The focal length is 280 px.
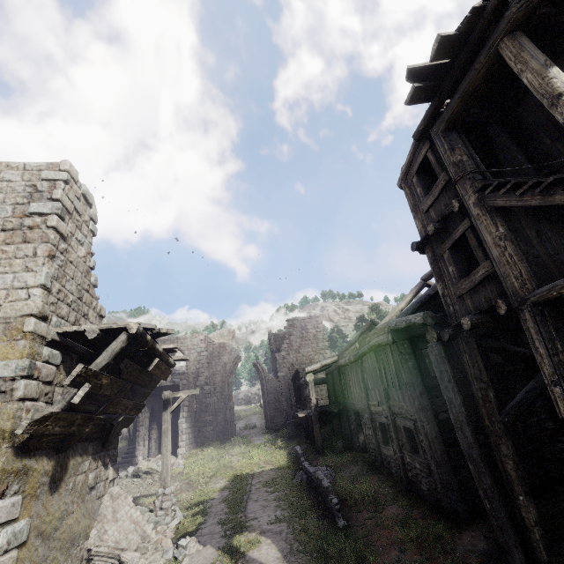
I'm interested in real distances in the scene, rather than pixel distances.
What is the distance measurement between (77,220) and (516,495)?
529 inches

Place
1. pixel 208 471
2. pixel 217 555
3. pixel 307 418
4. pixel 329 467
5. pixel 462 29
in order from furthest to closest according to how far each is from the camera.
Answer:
pixel 307 418 > pixel 208 471 > pixel 329 467 > pixel 217 555 > pixel 462 29

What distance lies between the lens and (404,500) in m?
9.54

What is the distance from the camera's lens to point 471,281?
278 inches

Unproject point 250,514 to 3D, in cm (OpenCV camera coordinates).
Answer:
(-113, 841, 1022)

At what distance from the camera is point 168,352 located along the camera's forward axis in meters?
10.1

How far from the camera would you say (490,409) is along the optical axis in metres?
6.89

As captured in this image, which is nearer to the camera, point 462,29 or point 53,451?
point 462,29

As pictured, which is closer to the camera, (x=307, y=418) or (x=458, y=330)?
(x=458, y=330)

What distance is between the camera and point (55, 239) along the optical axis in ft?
24.3

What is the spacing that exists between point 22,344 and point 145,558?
22.7 ft

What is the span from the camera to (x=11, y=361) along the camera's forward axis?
584 cm

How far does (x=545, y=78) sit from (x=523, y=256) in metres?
3.17

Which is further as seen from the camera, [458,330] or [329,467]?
[329,467]

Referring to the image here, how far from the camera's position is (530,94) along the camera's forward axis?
727 cm

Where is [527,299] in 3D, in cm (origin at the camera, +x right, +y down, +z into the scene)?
(480, 34, 552)

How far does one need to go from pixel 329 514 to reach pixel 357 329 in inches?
2384

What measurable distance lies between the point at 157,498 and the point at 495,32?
1681cm

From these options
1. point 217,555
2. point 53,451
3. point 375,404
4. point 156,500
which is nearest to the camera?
point 53,451

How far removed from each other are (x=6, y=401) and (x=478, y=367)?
10.6 meters

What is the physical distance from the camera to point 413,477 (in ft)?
32.5

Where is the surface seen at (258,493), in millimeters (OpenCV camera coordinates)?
(-999, 9066, 12062)

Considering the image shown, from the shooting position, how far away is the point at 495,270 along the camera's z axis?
6391 mm
